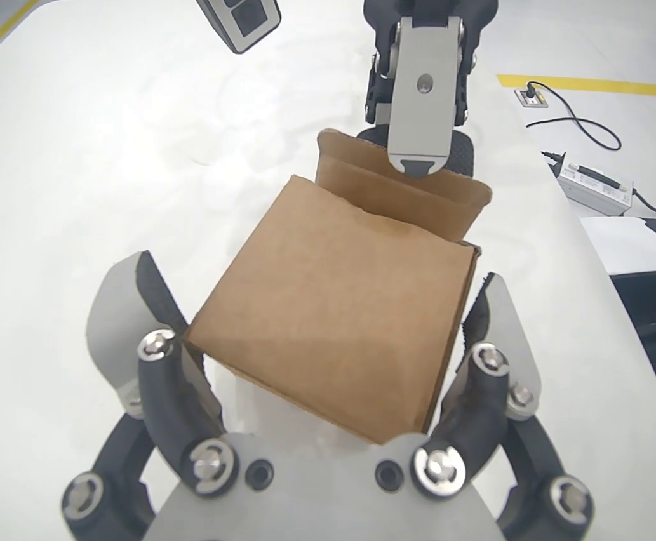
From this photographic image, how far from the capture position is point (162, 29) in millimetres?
336

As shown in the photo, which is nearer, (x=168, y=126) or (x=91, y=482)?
(x=91, y=482)

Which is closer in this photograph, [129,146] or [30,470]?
[30,470]

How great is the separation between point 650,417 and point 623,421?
0.020 metres

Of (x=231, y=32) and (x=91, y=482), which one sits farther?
(x=231, y=32)

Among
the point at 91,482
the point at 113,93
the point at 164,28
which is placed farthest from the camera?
the point at 164,28

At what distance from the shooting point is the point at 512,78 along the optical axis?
135.5 cm

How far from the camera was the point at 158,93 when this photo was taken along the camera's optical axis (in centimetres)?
27.9

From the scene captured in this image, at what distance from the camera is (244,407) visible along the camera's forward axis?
0.159 m

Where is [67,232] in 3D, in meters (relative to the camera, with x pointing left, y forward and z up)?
(0.182, 0.204, 0.027)

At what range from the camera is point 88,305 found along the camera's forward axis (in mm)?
181

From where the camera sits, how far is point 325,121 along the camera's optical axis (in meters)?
0.269

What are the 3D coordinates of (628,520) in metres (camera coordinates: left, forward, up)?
(-0.153, 0.138, -0.128)

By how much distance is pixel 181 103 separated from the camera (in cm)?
27.3

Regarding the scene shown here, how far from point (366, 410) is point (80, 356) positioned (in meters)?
0.166

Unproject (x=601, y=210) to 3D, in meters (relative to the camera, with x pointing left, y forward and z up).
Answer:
(-0.925, 0.977, 0.202)

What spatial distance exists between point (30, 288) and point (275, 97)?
0.245m

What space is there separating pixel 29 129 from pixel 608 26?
112.27 inches

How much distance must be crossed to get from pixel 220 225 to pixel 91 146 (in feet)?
0.481

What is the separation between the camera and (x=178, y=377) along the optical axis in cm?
7.8

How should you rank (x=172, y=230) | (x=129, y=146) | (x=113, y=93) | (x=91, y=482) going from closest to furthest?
(x=91, y=482)
(x=172, y=230)
(x=129, y=146)
(x=113, y=93)

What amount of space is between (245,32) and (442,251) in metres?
0.152

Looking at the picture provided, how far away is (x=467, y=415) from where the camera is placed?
7.3 centimetres
